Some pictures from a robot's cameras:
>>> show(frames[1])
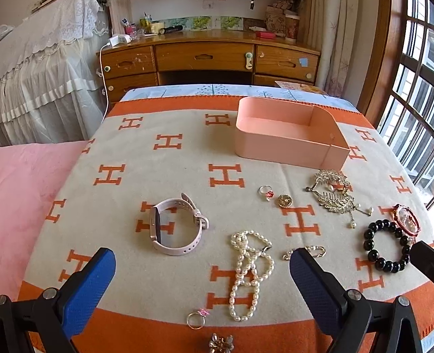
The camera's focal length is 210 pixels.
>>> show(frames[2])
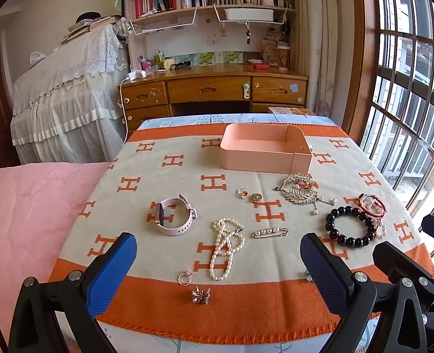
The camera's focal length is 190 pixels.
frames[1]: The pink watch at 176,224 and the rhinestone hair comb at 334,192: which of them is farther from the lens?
the rhinestone hair comb
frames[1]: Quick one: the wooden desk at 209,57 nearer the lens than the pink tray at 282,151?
no
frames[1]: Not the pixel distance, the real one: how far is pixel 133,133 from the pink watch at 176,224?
21.7 cm
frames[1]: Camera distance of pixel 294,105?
35.7 cm
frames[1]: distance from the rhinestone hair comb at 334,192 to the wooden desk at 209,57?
90.6 cm
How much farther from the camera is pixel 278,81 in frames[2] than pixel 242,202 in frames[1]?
71.8 cm
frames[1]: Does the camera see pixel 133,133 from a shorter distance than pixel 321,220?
no
